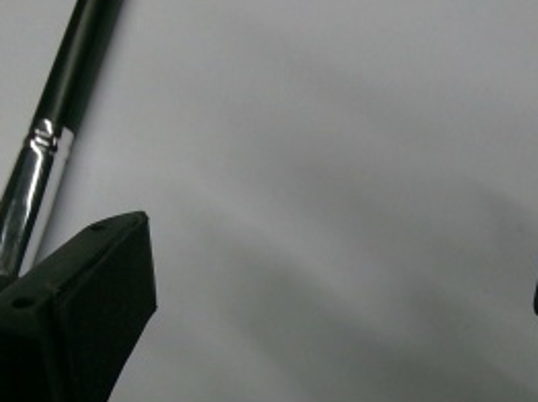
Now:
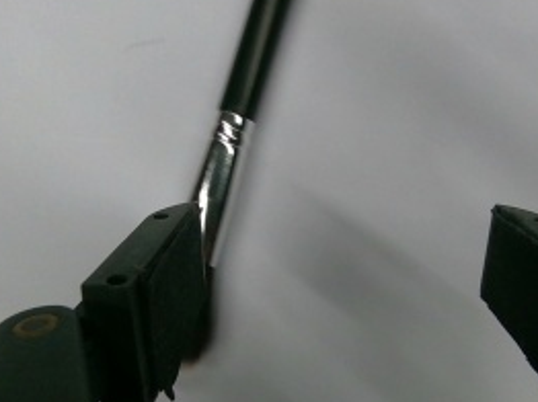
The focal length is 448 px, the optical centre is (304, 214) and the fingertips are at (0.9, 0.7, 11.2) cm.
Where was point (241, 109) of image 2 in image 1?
[54, 116]
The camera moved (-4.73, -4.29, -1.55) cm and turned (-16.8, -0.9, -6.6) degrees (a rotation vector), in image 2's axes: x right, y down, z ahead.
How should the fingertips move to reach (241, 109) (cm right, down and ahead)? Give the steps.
Same point in image 1: (54, 116)
Lens distortion: small
Corrected for the turn = (54, 116) rotated by (16.8, 0.9, 6.6) degrees = (54, -67)
Disparity in x = 54 - 241 = -187 px
Pixels from centre = 54 - 304 = -250 px
Depth = (focal length · move right - pixels from centre · move ahead) / disparity = (448 · (-4.73) - (-250) · (-1.55)) / (-187) = (-2119.04 - 387.5) / (-187) = -2506.54 / (-187) = 13.4 cm
Right of the camera = (x - centre x) · depth / focal length = (241 - 304) · 13.4 / 448 = -1.9 cm
Down from the camera = (y - centre y) · depth / focal length = (109 - 214) · 13.4 / 448 = -3.1 cm
Offset = (right, down, depth) - fingertips = (-1.9, -3.1, 13.4) - (0.9, 0.7, 11.2) = (-2.8, -3.8, 2.2) cm
Would closing now pinch that exact spot? no
